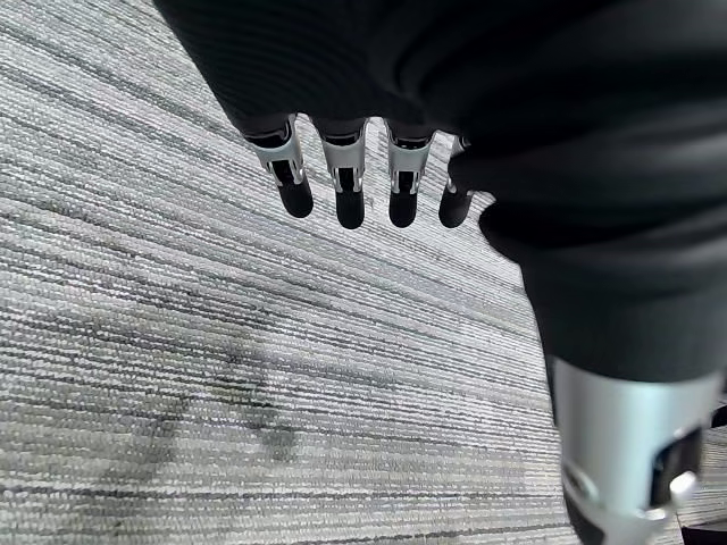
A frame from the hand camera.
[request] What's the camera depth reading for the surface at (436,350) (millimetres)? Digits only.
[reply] 416
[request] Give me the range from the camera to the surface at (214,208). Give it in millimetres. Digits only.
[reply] 316
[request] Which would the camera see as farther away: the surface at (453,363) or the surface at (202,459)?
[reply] surface at (453,363)
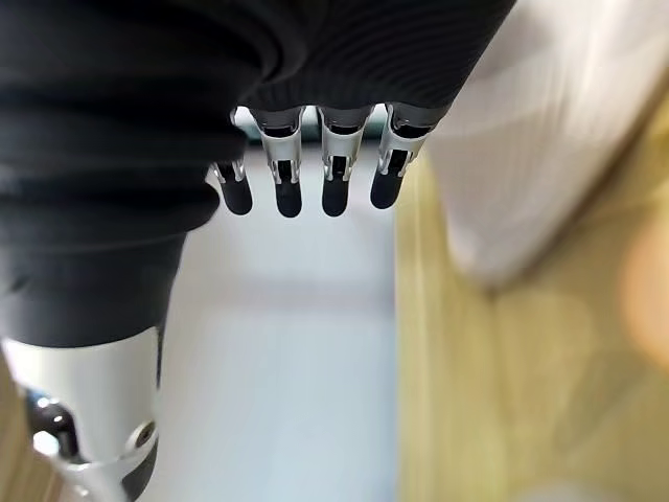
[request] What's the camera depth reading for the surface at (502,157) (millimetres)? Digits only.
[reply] 184
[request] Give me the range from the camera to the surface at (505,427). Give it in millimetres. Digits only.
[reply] 211
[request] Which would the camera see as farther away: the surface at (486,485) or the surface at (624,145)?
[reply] surface at (486,485)
